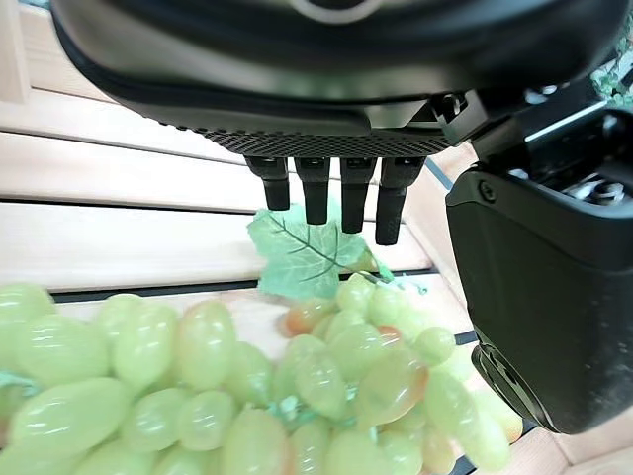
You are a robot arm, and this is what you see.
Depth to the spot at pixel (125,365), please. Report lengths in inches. 4.0in
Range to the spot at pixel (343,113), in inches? 2.4in
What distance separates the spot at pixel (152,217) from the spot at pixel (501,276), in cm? 21.2cm
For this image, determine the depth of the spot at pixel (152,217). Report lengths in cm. 20.4cm
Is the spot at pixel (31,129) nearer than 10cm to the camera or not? no
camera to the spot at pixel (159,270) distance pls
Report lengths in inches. 7.1in
